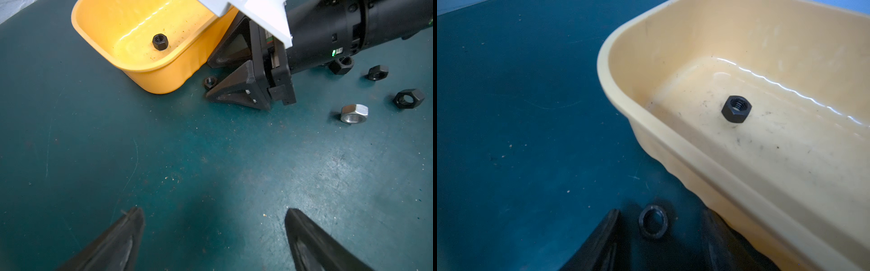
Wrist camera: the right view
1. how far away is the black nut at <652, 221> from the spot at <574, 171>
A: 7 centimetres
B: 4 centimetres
A
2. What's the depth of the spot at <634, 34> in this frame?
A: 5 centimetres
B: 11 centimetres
B
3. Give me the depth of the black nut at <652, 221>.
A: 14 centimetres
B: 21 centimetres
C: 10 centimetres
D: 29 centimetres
C
